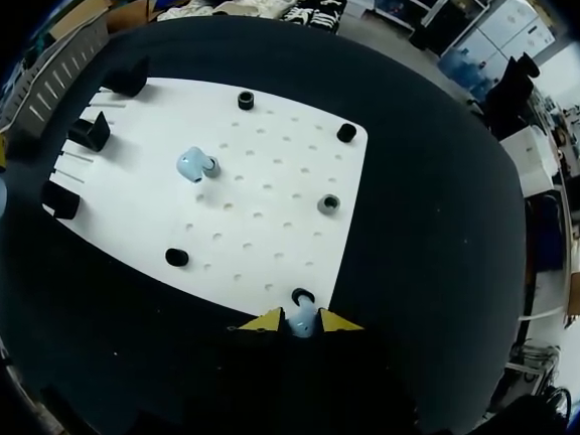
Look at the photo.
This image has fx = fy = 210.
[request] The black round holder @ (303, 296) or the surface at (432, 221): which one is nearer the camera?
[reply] the black round holder @ (303, 296)
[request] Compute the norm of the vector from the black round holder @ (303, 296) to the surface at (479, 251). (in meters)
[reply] ~0.215 m
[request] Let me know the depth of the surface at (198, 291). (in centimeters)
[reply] ~11.8 cm
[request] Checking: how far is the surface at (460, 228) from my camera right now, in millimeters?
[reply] ~168 mm
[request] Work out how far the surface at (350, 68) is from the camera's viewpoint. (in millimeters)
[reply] ~189 mm
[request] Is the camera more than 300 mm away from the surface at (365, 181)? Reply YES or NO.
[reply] NO
